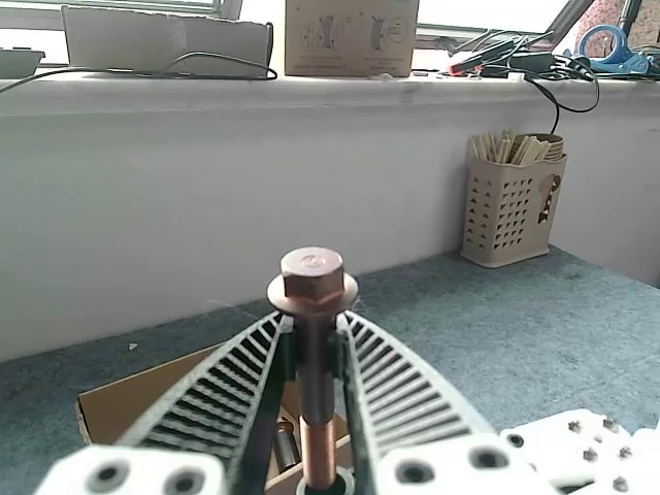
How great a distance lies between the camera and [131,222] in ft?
1.618

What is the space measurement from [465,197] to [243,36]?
431mm

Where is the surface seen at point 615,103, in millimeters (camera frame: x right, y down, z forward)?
(492, -248, 803)

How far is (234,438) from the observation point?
0.081m

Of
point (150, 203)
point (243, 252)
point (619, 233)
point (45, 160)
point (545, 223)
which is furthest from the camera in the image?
point (619, 233)

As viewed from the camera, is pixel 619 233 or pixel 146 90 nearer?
pixel 146 90

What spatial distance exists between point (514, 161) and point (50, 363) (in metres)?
0.645

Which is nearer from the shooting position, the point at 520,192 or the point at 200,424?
the point at 200,424

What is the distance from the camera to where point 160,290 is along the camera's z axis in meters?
0.534

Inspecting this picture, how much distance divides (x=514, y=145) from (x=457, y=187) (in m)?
0.099

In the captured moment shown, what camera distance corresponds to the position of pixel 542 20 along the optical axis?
1.228 metres

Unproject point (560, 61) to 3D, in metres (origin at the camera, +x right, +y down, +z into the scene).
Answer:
(0.366, -0.295, 0.742)

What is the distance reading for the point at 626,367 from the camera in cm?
48.7

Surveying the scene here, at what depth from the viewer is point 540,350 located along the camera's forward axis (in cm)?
51.3

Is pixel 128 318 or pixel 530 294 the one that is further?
pixel 530 294

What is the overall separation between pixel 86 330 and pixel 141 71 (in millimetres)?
279

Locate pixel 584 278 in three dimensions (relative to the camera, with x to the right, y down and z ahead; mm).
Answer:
(373, 47, 686)

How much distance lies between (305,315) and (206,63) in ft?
1.320

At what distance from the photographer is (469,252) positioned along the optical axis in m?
0.732

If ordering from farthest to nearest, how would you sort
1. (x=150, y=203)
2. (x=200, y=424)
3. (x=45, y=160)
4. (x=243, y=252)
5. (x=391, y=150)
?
(x=391, y=150) > (x=243, y=252) > (x=150, y=203) > (x=45, y=160) > (x=200, y=424)

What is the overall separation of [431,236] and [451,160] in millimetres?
120

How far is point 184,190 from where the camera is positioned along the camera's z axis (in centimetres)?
50.8

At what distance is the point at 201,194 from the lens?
1.706 ft
